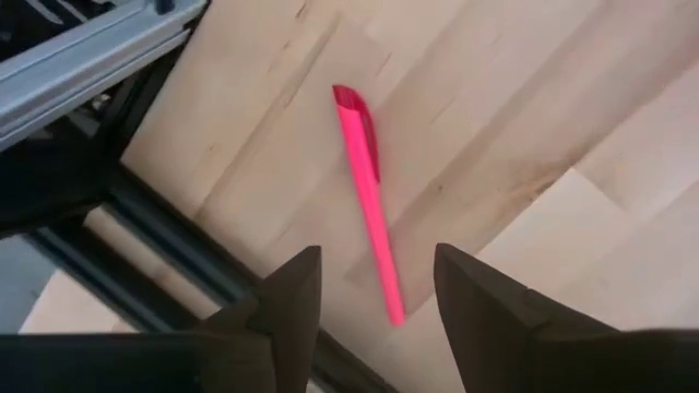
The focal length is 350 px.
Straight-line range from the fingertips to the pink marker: 79 millimetres.
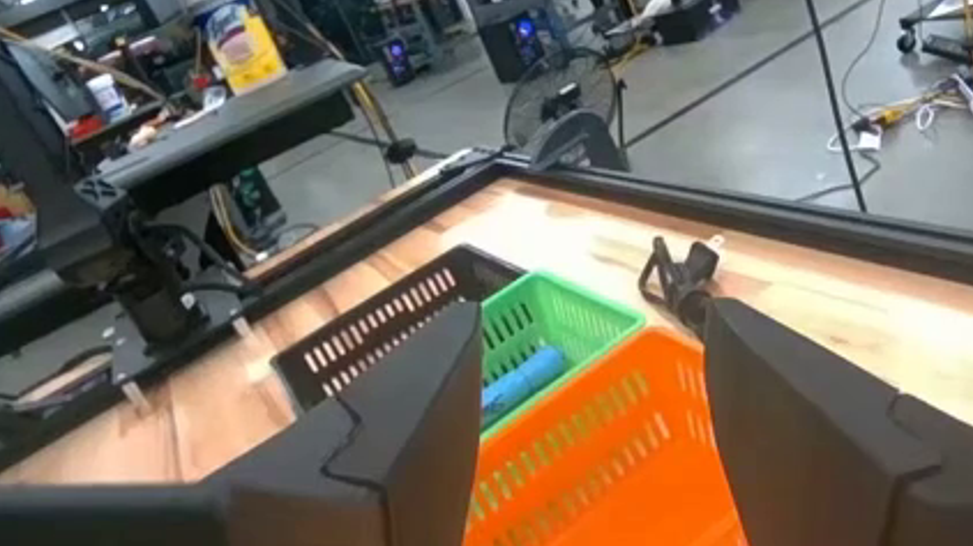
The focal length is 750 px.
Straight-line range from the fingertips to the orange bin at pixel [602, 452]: 243 millimetres.
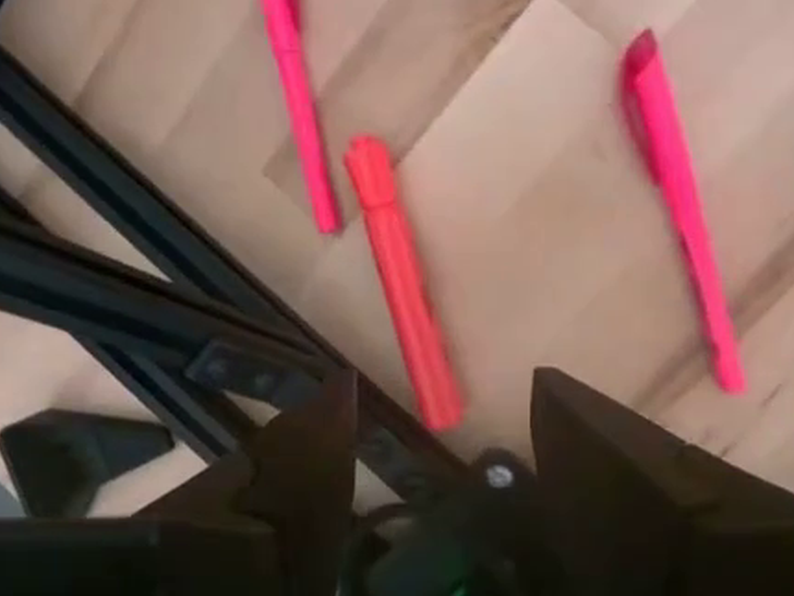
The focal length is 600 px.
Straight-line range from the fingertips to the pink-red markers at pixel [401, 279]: 131 millimetres.
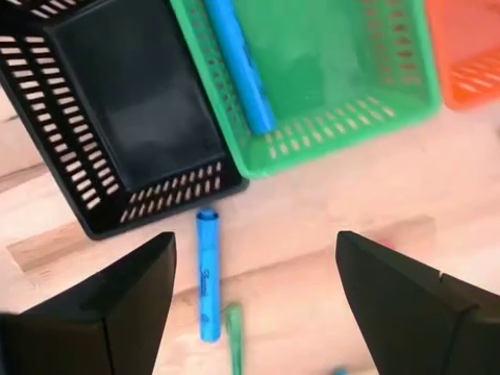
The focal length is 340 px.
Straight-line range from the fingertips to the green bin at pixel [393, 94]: 153 millimetres.
